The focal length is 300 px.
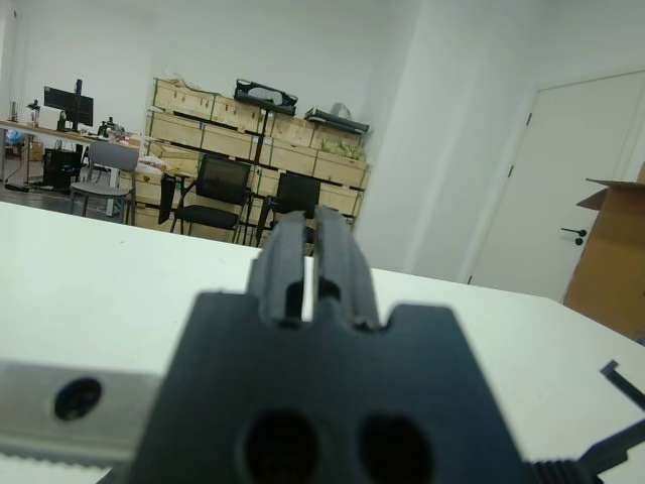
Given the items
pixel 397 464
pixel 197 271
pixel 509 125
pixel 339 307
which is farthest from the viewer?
pixel 509 125

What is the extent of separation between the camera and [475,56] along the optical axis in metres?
2.380

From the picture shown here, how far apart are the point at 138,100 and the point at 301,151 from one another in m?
2.219

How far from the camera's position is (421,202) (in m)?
2.673

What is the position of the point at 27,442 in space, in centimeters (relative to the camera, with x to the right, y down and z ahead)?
(-4.9, 3.5, 4.9)

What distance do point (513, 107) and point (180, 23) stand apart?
3046 millimetres

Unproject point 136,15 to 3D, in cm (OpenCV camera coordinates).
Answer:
(-192.8, -257.2, 328.1)

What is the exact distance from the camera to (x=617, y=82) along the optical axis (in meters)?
1.741

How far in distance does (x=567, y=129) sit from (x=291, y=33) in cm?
248.8

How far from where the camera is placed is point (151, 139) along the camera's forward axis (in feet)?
8.799

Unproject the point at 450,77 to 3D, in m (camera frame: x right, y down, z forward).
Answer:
(1.166, -1.357, 2.407)

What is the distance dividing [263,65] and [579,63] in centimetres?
256.4

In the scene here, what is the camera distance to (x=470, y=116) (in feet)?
8.038

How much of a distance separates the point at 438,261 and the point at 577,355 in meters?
2.305

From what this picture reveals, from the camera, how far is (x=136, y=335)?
0.963 feet

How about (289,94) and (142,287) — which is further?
(289,94)

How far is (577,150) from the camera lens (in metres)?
1.973

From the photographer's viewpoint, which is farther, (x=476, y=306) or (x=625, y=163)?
(x=625, y=163)

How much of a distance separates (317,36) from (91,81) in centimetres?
266.3

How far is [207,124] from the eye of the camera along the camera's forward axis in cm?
273.5

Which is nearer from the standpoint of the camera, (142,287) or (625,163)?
(142,287)

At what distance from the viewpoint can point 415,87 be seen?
2417 mm

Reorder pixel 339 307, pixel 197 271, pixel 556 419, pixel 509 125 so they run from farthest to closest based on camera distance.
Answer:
pixel 509 125
pixel 197 271
pixel 556 419
pixel 339 307
